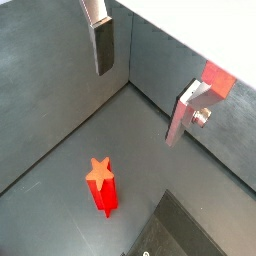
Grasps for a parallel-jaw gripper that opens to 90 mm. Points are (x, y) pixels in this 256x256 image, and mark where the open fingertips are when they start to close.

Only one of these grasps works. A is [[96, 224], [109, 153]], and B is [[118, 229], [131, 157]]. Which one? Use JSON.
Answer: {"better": "A", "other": "slips"}

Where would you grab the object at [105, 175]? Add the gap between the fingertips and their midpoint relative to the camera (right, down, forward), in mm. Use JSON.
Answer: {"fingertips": [[82, 195], [120, 177]], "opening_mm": 55, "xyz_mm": [-32, 60, 218]}

